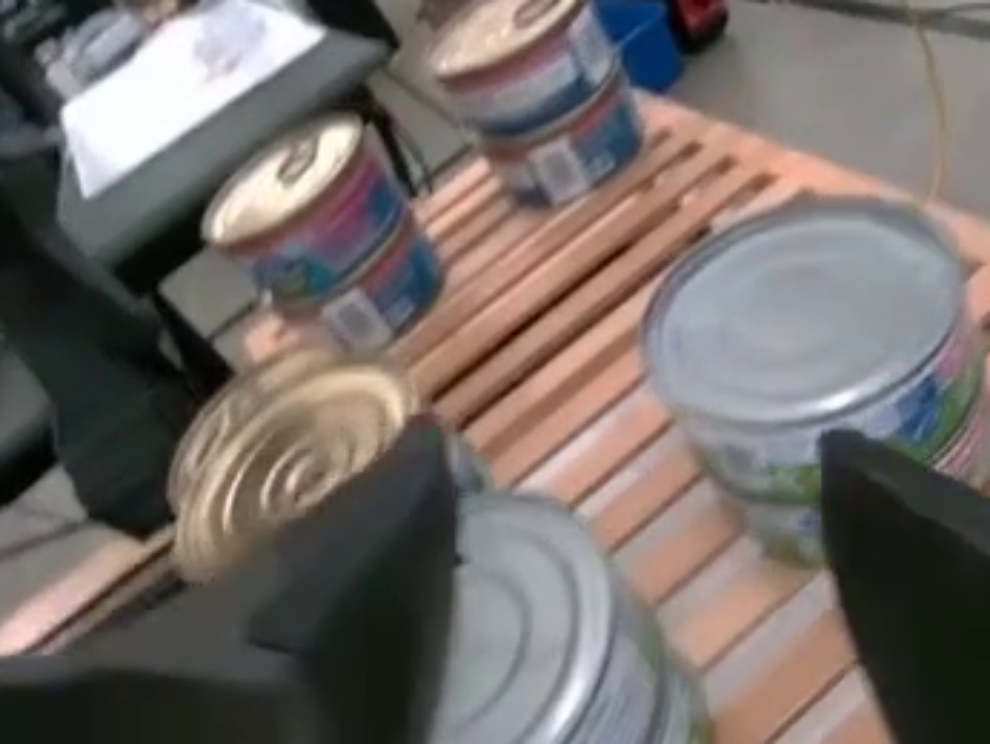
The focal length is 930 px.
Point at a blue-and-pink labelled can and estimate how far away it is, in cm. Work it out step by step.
Position in the image: (556, 161)
Endpoints: (504, 181), (640, 115)
Size in pixels = sqrt((640 - 504)^2 + (181 - 115)^2) = 151 px
True size: about 7.4 cm
Depth = focal length * true size / size in pixels = 930 * 7.4 / 151 = 45.6 cm
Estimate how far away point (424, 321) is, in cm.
43.8
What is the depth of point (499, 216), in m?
0.481
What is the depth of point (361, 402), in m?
0.284
